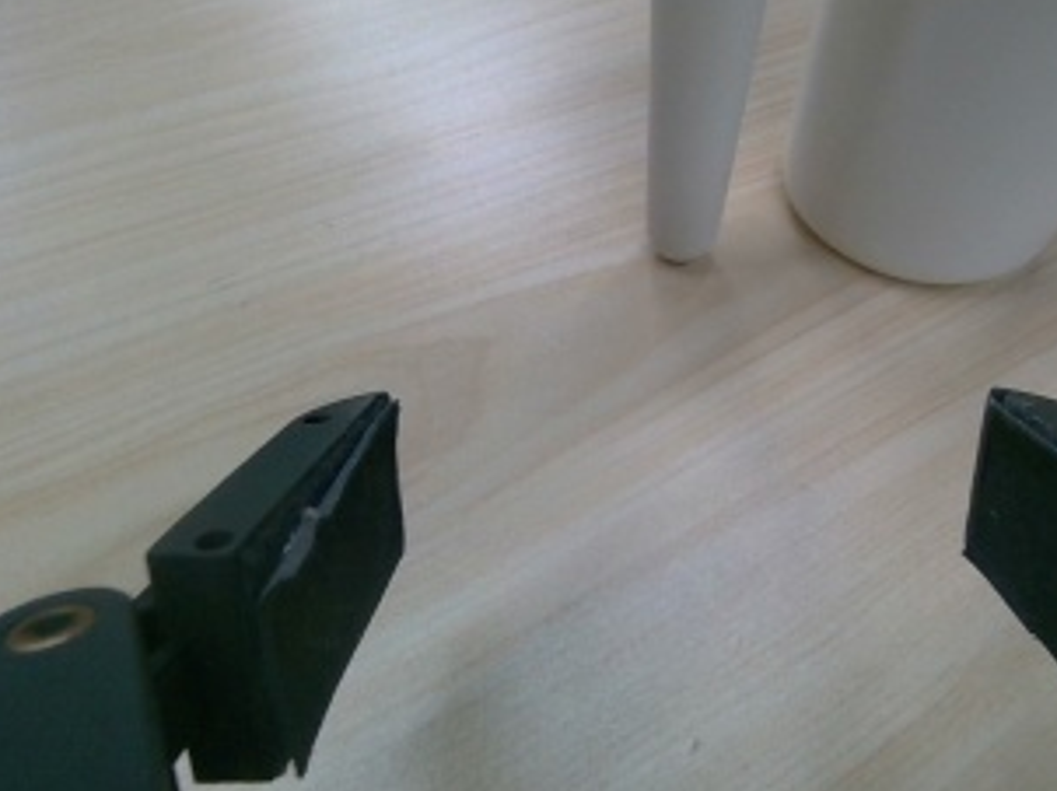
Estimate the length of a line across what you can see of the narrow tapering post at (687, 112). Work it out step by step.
Actual size: about 1.8 cm
Endpoints: (649, 112), (743, 114)
Size in the image = sqrt((743 - 649)^2 + (114 - 112)^2) = 94 px
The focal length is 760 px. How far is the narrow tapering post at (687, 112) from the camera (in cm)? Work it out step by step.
Depth = focal length * actual size / size in the image = 760 * 1.8 / 94 = 14.6 cm
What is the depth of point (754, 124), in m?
0.220
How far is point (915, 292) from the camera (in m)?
0.185
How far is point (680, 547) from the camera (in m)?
0.146
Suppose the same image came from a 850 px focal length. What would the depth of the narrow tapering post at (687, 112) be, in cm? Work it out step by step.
Depth = focal length * actual size / size in the image = 850 * 1.8 / 94 = 16.3 cm
